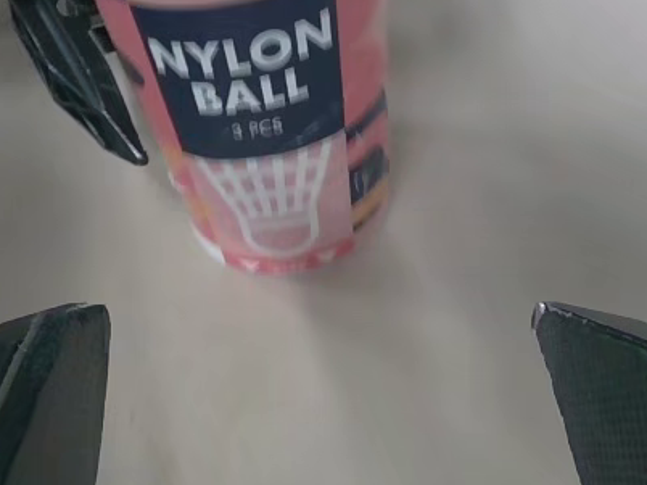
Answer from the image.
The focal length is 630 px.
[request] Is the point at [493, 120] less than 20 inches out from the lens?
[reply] Yep.
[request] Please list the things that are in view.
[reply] Pink labelled container, dark gripper parts, pale surface
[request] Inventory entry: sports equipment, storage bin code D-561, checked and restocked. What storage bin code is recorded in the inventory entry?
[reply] D-561
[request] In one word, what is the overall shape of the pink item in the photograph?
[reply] Cylindrical
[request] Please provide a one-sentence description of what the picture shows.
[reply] A pink cylindrical container with a dark blue label reading "NYLON BALL" and a printed shuttlecock stands on a pale surface, with dark gripper parts visible at the edges.
